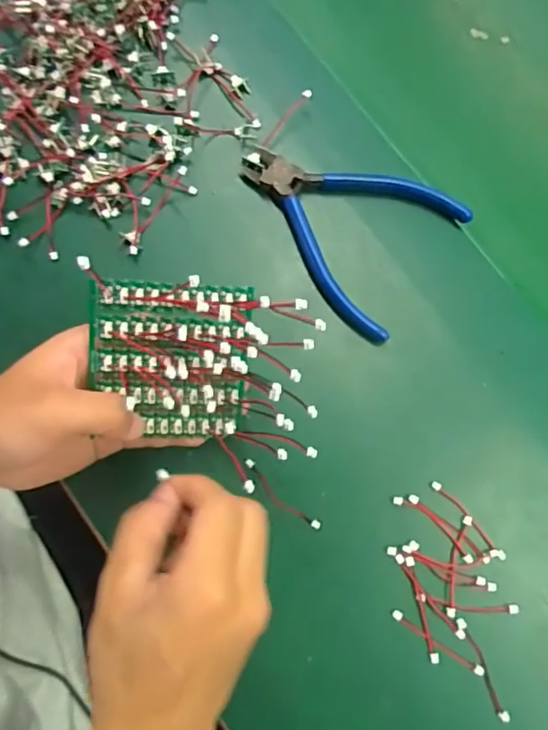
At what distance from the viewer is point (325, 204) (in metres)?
0.384

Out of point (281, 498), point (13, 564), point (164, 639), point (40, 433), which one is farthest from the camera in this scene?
point (13, 564)

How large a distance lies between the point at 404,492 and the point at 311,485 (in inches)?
2.17

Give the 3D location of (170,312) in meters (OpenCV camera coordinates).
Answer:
(-0.053, -0.027, 0.297)

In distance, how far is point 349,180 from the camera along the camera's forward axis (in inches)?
14.69

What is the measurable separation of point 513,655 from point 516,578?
0.042 m

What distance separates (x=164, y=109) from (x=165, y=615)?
1.034 ft

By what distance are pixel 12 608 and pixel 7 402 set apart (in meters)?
0.231

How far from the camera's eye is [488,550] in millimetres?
334

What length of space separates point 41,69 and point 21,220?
0.106 meters

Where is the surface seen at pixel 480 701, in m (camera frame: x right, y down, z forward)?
(0.115, 0.188, 0.318)

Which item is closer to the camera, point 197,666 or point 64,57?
point 197,666

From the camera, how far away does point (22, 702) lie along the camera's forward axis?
0.394 m

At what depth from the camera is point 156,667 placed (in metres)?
0.230

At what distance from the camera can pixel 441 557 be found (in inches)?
13.04

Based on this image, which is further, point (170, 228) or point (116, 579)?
point (170, 228)

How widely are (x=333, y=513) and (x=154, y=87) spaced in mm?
304

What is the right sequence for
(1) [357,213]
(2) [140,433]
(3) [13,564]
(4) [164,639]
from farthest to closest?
(3) [13,564], (1) [357,213], (2) [140,433], (4) [164,639]

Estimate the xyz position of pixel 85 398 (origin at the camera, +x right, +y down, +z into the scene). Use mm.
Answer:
(-93, 16, 282)

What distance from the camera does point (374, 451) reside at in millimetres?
348

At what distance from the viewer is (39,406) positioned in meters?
0.272

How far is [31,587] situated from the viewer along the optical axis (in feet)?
1.444
